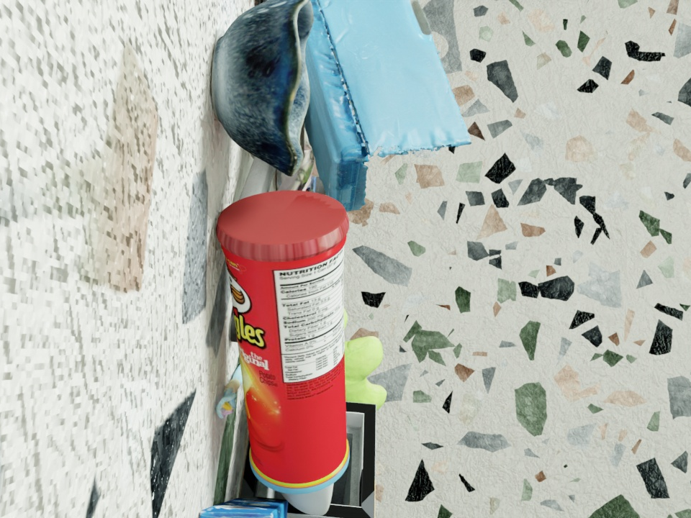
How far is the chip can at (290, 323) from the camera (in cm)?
48.0
